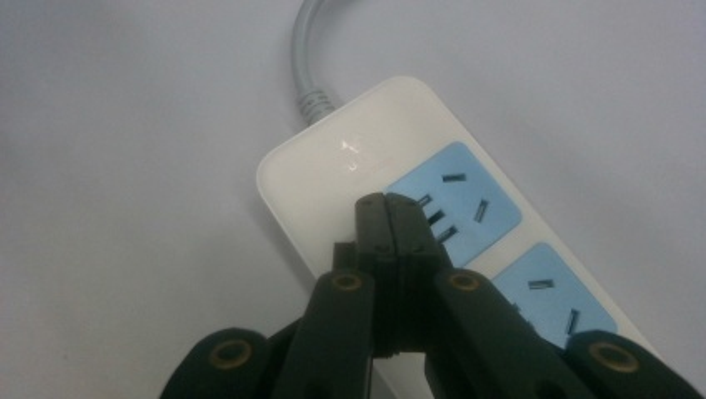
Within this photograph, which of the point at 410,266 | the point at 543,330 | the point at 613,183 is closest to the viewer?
the point at 410,266

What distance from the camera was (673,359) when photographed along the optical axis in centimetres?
13.3

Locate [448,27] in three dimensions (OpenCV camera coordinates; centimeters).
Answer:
(4.5, -8.1, 16.8)

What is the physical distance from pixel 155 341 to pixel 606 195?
186 millimetres

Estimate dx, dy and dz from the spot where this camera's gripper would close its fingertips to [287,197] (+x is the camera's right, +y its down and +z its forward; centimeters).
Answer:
(-2.9, -0.9, 0.3)

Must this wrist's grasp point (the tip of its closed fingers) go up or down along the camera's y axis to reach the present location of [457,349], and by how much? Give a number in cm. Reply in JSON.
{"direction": "down", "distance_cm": 1.7}

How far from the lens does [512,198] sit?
116mm

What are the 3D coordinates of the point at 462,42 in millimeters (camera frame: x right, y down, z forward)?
(51, -73, 166)

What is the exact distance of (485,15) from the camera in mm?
170

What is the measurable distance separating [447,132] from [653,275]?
0.339 ft

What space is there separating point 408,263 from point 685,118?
16.6 cm

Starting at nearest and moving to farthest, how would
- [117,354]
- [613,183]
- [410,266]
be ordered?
[410,266] < [117,354] < [613,183]

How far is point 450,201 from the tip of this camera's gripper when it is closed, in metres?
0.02

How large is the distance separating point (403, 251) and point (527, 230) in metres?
0.06

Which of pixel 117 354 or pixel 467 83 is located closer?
pixel 117 354

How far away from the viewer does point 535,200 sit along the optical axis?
0.485 feet

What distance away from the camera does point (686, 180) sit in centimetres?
15.2

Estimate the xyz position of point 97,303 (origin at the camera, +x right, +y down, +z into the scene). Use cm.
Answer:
(-9.4, 3.8, 13.2)

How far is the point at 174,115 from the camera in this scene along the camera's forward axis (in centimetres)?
15.2

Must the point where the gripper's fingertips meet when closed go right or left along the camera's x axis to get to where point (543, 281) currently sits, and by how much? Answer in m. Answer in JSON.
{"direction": "right", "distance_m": 0.049}

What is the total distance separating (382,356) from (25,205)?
15.1cm

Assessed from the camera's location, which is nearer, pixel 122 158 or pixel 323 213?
pixel 323 213

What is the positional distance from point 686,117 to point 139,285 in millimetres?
240

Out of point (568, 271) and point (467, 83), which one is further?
point (467, 83)

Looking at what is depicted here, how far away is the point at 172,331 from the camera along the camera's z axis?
0.13 m

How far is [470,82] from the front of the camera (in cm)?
16.1

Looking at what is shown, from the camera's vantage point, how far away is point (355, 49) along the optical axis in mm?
163
